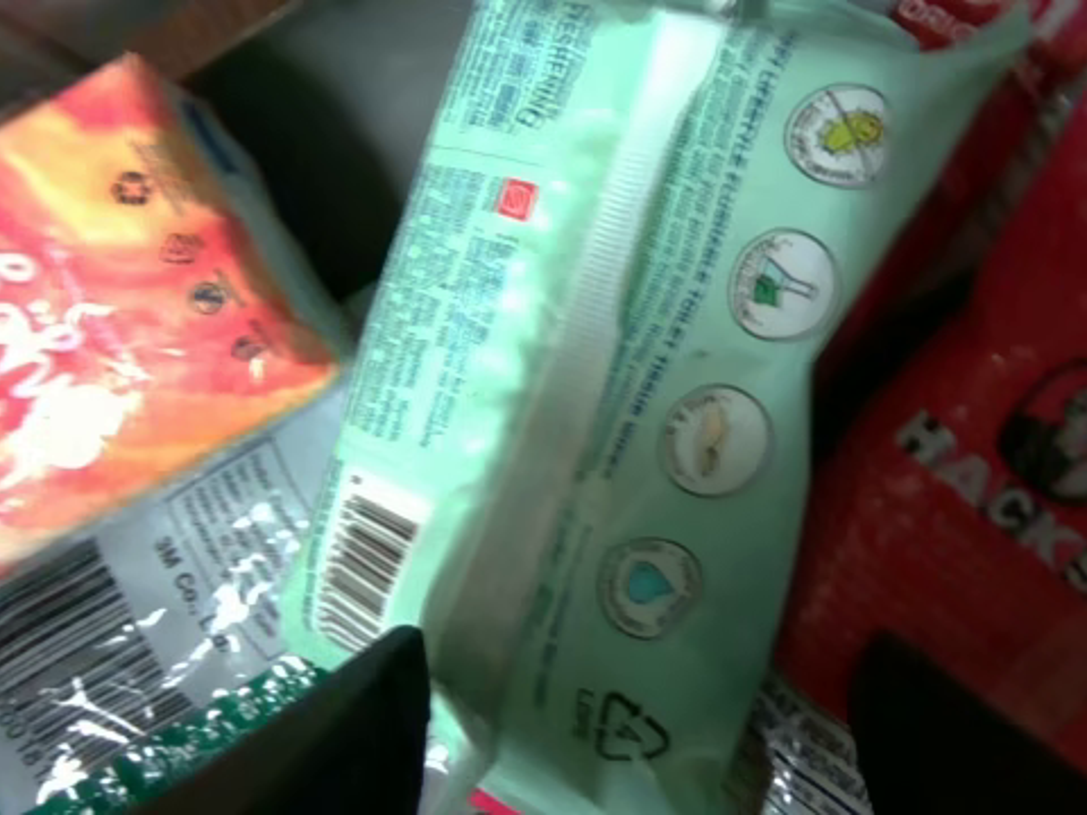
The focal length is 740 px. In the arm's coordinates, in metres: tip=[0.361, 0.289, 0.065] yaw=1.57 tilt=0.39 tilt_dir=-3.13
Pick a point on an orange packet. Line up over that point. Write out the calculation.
Orange packet: at (62, 295)
Where the gripper would land: (627, 668)
Offset right in the image ≈ -0.076 m
Offset up in the image ≈ 0.048 m
Image right, in the arm's axes = (cos(yaw), sin(yaw)) = (cos(1.57), sin(1.57)) = (0.001, 1.000)
Image up, in the arm's axes = (-sin(yaw), cos(yaw)) = (-1.000, 0.001)
Move = offset right · image right + offset up · image up = -0.076 · (0.001, 1.000) + 0.048 · (-1.000, 0.001) = (-0.048, -0.076) m
Goal = tip + move = (0.361, 0.289) + (-0.048, -0.076) = (0.313, 0.213) m
Distance to move = √((-0.048)² + (-0.076)²) = 0.090 m
Lined up to begin with (within 0.02 m)? 0.090 ≥ 0.02, so no
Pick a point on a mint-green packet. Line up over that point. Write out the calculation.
Mint-green packet: at (630, 340)
Where the gripper would land: (627, 668)
Offset right in the image ≈ 0.000 m
Offset up in the image ≈ 0.043 m
Image right, in the arm's axes = (cos(yaw), sin(yaw)) = (cos(1.57), sin(1.57)) = (0.001, 1.000)
Image up, in the arm's axes = (-sin(yaw), cos(yaw)) = (-1.000, 0.001)
Move = offset right · image right + offset up · image up = 0.000 · (0.001, 1.000) + 0.043 · (-1.000, 0.001) = (-0.043, 0.000) m
Goal = tip + move = (0.361, 0.289) + (-0.043, 0.000) = (0.318, 0.289) m
Distance to move = √((-0.043)² + 0.000²) = 0.043 m
Lined up to begin with (within 0.02 m)? 0.043 ≥ 0.02, so no
